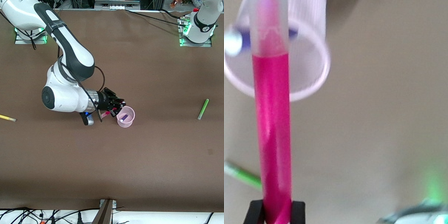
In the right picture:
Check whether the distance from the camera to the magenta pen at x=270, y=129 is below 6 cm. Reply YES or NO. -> NO
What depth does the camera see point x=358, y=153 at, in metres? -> 0.529 m
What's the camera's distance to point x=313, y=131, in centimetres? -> 47.2 cm
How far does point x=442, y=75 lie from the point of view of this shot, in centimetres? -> 37.7 cm
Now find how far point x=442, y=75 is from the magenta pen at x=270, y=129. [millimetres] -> 313 mm
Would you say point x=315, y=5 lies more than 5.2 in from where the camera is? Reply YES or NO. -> YES
